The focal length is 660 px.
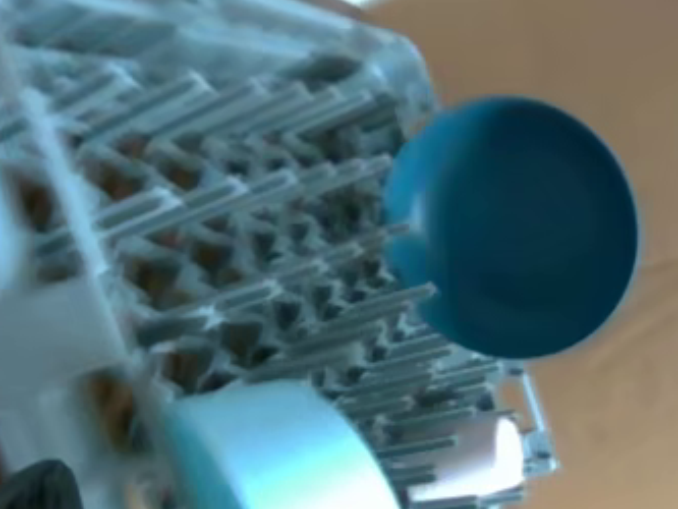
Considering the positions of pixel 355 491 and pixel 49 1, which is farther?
pixel 49 1

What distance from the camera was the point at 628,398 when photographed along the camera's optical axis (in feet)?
2.516

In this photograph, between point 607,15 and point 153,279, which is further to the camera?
point 607,15

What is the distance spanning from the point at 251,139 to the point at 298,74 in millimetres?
93

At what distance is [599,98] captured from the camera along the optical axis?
2.370 feet

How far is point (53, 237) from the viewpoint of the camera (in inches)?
9.48

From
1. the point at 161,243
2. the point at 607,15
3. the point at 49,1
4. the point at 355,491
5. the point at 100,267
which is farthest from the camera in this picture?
the point at 607,15

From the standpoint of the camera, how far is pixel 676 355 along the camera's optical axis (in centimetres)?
73.3

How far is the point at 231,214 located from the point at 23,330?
21.2 centimetres

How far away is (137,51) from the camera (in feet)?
1.260

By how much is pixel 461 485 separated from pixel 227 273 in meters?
0.237

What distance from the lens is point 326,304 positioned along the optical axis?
0.498 metres

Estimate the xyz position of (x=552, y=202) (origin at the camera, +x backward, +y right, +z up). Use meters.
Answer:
(-0.502, 0.167, 0.040)

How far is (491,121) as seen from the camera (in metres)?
0.499

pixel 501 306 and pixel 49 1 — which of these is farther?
pixel 501 306

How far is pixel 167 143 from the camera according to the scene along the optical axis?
0.395 m

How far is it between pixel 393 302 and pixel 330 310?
0.168 ft

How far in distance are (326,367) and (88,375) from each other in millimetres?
248

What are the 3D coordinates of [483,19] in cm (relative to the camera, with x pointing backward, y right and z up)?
(-76.6, 17.1, 27.6)

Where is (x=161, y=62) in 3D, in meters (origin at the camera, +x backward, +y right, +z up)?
(-0.400, -0.103, 0.113)

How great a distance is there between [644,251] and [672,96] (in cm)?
17.3

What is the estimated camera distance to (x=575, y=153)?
0.474 m

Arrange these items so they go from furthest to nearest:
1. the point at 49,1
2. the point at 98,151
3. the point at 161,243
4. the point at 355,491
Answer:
1. the point at 161,243
2. the point at 98,151
3. the point at 49,1
4. the point at 355,491
